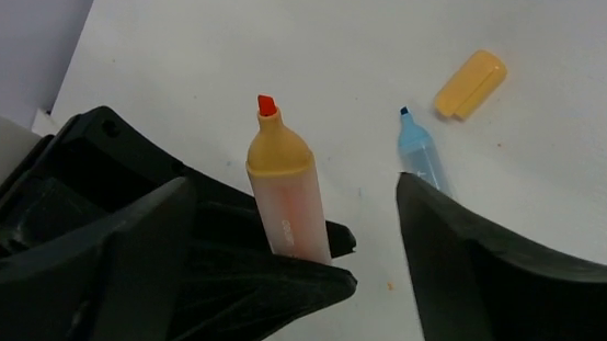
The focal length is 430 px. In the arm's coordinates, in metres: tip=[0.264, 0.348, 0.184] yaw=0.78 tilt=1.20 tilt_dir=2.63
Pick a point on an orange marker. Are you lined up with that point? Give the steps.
Orange marker: at (282, 172)
Where the gripper would land if it went straight down: (294, 185)
Error right in the picture: about 0.001 m
Error up in the picture: about 0.003 m
Picture right, in the arm's axes = (cos(yaw), sin(yaw)) = (cos(0.78), sin(0.78)) = (0.711, 0.703)
Picture up, in the arm's axes = (-sin(yaw), cos(yaw)) = (-0.703, 0.711)
Move = error right * picture right + error up * picture up = 0.001 * (0.711, 0.703) + 0.003 * (-0.703, 0.711) = (-0.001, 0.003) m
Target = tip + move = (0.264, 0.348) + (-0.001, 0.003) = (0.263, 0.351) m
Length of the move = sqrt((-0.001)^2 + 0.003^2) = 0.003 m
Lined up (within 0.02 m)? 0.003 < 0.02, so yes
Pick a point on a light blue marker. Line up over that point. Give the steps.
Light blue marker: at (419, 156)
Where the gripper would land if it went straight down: (294, 185)
Error right in the picture: about -0.009 m (measured in the arm's xy plane; from this camera angle, the point appears right of the landing spot)
Error up in the picture: about 0.031 m
Picture right, in the arm's axes = (cos(yaw), sin(yaw)) = (cos(0.78), sin(0.78)) = (0.711, 0.703)
Picture up, in the arm's axes = (-sin(yaw), cos(yaw)) = (-0.703, 0.711)
Move = error right * picture right + error up * picture up = -0.009 * (0.711, 0.703) + 0.031 * (-0.703, 0.711) = (-0.028, 0.016) m
Target = tip + move = (0.264, 0.348) + (-0.028, 0.016) = (0.236, 0.364) m
Length of the move = sqrt((-0.028)^2 + 0.016^2) = 0.032 m
Lined up before moving (within 0.02 m)? 0.032 >= 0.02, so no
